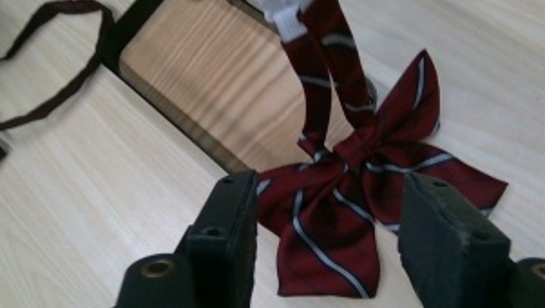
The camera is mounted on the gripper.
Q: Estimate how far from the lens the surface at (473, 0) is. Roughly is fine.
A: 264 millimeters
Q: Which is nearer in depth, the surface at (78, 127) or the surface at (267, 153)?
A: the surface at (267, 153)
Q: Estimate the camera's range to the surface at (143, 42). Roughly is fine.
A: 321 millimeters
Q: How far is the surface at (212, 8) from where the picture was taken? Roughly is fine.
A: 309 millimeters
